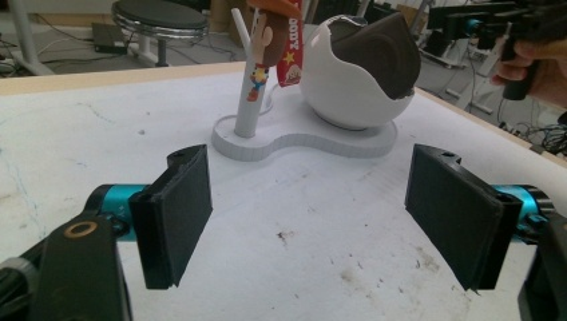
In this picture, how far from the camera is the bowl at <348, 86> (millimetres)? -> about 282 millimetres
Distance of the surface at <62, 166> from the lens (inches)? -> about 8.0 inches
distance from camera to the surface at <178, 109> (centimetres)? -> about 30.0 centimetres
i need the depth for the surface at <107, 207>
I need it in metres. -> about 0.075 metres
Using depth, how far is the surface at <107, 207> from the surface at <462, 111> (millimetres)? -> about 674 millimetres
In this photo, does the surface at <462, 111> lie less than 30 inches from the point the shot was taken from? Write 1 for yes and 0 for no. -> 1
